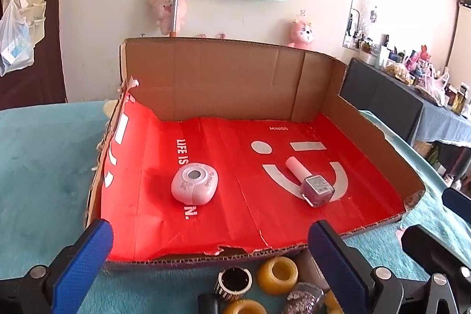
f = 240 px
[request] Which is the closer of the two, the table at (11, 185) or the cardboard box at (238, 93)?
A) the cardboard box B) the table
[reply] B
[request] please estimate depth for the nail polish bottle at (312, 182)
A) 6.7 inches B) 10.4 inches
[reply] B
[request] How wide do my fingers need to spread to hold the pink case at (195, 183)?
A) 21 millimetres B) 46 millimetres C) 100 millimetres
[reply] B
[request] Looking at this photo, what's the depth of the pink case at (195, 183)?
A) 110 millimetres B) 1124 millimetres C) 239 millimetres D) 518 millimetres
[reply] C
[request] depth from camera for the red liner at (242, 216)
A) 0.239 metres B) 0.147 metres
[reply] A
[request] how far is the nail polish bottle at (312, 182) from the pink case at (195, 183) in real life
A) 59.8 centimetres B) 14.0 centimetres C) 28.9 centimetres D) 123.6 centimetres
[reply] B
